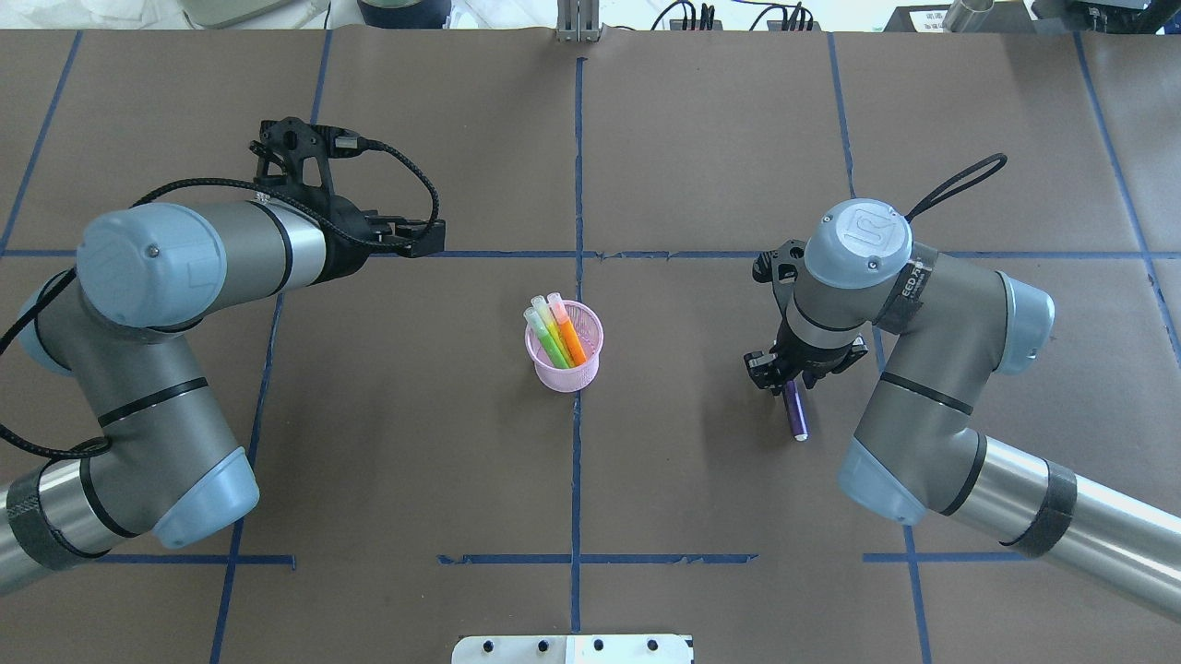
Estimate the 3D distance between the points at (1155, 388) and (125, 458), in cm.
112.5
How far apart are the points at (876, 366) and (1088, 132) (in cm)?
53.2
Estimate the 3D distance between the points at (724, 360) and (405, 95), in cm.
62.7
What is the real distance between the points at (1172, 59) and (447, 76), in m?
1.149
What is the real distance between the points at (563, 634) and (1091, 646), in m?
0.600
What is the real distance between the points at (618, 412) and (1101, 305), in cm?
67.7
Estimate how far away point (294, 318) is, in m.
0.858
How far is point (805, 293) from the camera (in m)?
0.591
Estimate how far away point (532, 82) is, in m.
1.004
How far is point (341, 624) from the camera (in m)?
0.730
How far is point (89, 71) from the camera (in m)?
1.001
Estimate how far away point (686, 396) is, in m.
0.827
